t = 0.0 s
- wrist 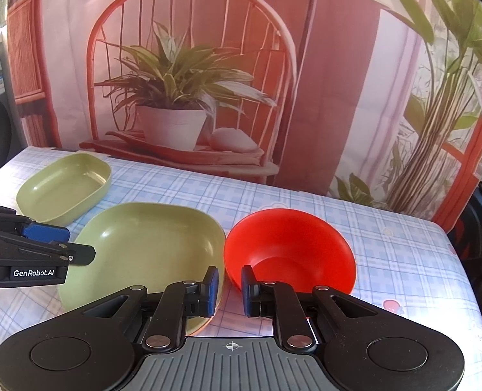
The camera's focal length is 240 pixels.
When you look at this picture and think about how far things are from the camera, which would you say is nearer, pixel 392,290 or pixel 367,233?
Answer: pixel 392,290
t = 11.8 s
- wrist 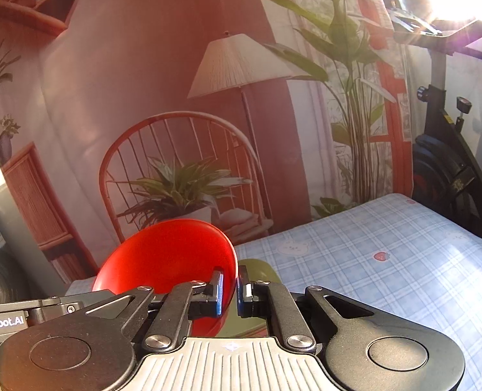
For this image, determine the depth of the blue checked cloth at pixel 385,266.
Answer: 35.2cm
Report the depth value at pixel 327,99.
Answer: 54.9cm
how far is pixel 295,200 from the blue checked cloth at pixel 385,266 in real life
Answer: 33.3cm
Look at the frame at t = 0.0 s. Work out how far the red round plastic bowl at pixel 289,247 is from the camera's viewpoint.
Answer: 24.7cm
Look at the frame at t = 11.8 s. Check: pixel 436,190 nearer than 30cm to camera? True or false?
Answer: false
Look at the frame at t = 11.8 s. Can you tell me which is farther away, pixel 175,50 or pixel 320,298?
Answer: pixel 175,50
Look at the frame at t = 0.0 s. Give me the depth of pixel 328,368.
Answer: 4.3cm
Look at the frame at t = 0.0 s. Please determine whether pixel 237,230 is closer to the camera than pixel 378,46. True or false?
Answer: true
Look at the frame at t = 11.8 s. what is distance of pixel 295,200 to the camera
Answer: 65.1cm
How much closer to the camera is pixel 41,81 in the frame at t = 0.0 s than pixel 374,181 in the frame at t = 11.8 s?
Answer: 25.8cm
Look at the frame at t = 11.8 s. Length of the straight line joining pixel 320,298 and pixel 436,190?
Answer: 85.4cm
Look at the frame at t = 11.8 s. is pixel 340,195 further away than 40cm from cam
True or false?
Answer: true
